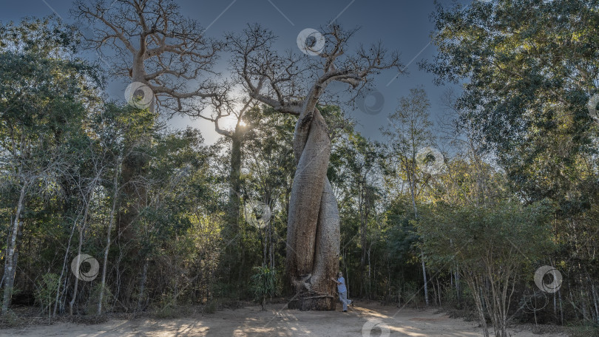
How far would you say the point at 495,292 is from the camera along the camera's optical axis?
480 cm

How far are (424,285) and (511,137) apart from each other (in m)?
5.66

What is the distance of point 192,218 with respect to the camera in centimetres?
1000

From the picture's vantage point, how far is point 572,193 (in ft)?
22.8

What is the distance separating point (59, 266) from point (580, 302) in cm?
1013

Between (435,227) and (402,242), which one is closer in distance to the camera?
(435,227)

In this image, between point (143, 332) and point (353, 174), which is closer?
point (143, 332)

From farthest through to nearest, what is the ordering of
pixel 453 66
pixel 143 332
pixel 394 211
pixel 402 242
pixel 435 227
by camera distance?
pixel 394 211, pixel 402 242, pixel 453 66, pixel 143 332, pixel 435 227

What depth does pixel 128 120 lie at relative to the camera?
27.6ft

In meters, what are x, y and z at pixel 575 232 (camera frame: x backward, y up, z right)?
(-6.85, -1.19, 5.12)

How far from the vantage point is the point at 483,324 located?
180 inches

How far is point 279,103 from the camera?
11828 millimetres

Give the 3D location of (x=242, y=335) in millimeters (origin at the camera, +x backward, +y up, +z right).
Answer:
(-6180, -2802, -959)

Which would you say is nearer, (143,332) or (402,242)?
(143,332)

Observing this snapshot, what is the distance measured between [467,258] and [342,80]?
7693mm

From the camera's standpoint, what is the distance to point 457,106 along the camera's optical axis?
9453 millimetres

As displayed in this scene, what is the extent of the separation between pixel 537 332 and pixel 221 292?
7756 millimetres

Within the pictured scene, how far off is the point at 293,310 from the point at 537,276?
5464mm

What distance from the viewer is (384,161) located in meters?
15.5

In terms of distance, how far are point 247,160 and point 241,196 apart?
1.75 metres

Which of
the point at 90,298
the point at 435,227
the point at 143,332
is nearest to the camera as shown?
the point at 435,227

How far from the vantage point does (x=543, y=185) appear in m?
7.47

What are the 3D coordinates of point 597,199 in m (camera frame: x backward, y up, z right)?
(-6.64, -0.57, 5.35)
